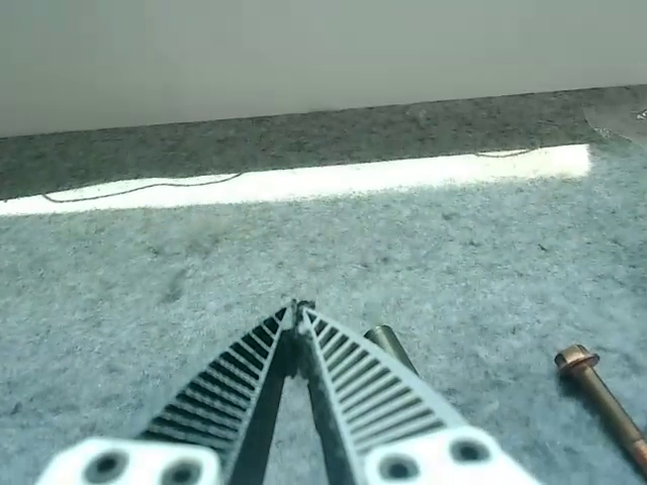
Report the depth value at point (159, 291).
(A) 1115 mm
(B) 560 mm
(C) 281 mm
(D) 141 mm
C
Checking: how far is point (112, 102) from my camera right now?
(A) 921 mm
(B) 432 mm
B
Which would the camera see as farther away: point (452, 460) or point (488, 64)?
(A) point (452, 460)
(B) point (488, 64)
B
